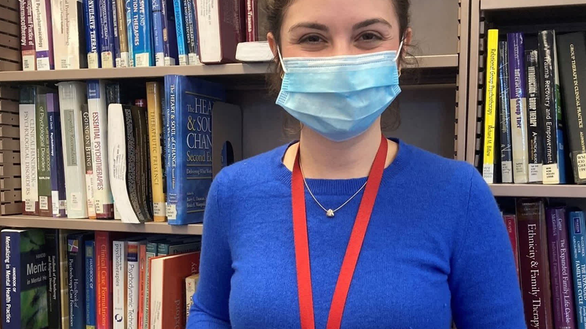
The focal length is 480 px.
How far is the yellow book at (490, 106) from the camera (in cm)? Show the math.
Opposite edges: (493, 29), (487, 182)
Real size ≈ 32.4 cm
Size in pixels = √((493 - 487)² + (182 - 29)²) = 153 px
Distance from the camera = focal length · real size / size in pixels = 480 · 32.4 / 153 = 101.6 cm
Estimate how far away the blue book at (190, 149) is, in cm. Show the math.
Opposite edges: (193, 77), (193, 223)
Real size ≈ 35.6 cm
Size in pixels = 223 - 77 = 146 px
Distance from the camera = focal length · real size / size in pixels = 480 · 35.6 / 146 = 117.0 cm
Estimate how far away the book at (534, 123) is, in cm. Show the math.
Opposite edges: (531, 48), (536, 183)
Real size ≈ 28.3 cm
Size in pixels = √((536 - 531)² + (183 - 48)²) = 135 px
Distance from the camera = focal length · real size / size in pixels = 480 · 28.3 / 135 = 100.6 cm
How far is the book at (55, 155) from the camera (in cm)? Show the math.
Opposite edges: (53, 93), (58, 216)
Real size ≈ 33.3 cm
Size in pixels = √((58 - 53)² + (216 - 93)²) = 123 px
Distance from the camera = focal length · real size / size in pixels = 480 · 33.3 / 123 = 130.0 cm
